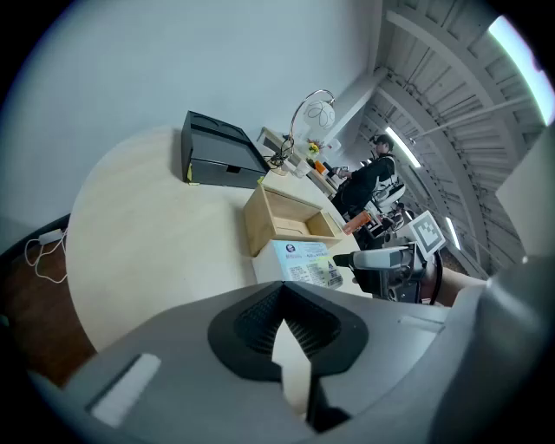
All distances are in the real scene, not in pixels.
Straight-line distance, the point at (265, 321) to the point at (300, 291): 0.032 metres.
The point at (179, 270) appears at a camera distance of 0.145 metres.
The estimated depth of the point at (184, 279) from the camera is 0.143 metres.
